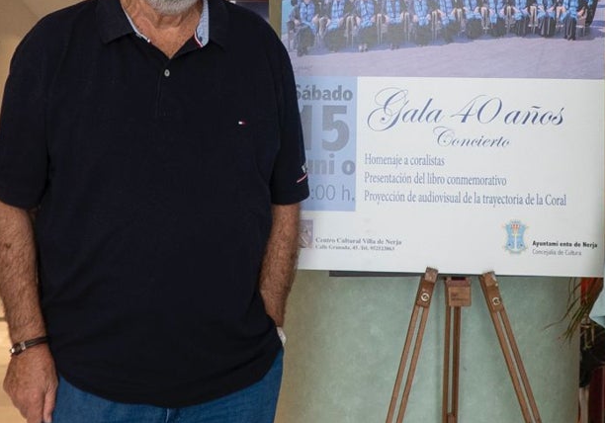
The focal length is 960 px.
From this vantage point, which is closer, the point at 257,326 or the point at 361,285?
the point at 257,326

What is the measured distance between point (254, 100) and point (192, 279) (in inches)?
14.6

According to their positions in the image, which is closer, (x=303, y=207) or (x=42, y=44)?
(x=42, y=44)

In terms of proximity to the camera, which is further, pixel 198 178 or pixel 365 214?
pixel 365 214

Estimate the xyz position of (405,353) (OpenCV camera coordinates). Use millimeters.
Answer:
(225, 307, 2120)

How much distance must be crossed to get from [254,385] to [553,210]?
30.1 inches

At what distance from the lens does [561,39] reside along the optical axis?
2.08 m

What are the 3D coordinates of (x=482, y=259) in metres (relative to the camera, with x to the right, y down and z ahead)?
(0.40, 0.11, 2.15)

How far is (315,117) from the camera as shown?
218 centimetres

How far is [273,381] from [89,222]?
0.51 m

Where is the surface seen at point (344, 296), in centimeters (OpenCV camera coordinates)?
(11, 21, 246)

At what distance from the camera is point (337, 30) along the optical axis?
214 cm

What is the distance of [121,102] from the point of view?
5.80ft

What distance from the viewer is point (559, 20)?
2.07 m

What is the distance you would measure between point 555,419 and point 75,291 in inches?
52.2

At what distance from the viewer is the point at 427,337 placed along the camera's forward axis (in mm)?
2400

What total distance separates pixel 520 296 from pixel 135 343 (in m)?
1.06

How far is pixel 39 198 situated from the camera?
1818 millimetres

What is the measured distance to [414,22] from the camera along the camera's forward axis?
2.11 meters

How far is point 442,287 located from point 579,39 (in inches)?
27.2

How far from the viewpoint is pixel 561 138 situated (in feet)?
6.93
